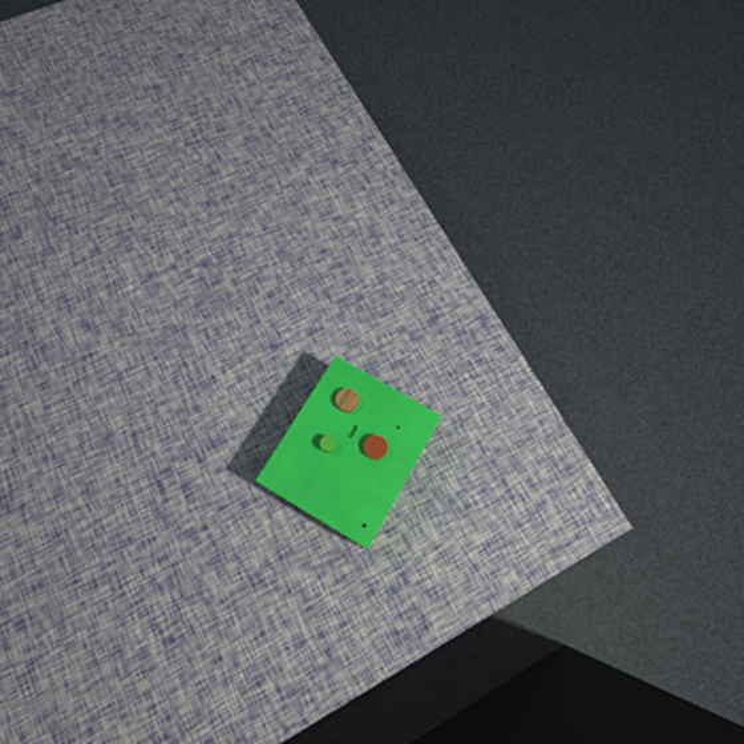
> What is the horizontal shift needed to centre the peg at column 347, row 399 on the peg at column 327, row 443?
About 2 inches.
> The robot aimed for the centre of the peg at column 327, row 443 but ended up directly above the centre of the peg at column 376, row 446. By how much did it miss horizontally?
About 2 inches.
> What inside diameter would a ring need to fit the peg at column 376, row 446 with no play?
About 1 inch.
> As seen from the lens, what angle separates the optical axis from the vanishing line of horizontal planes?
About 73°.
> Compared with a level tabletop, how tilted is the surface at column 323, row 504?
About 0°.
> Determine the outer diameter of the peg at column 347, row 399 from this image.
About 1 inch.
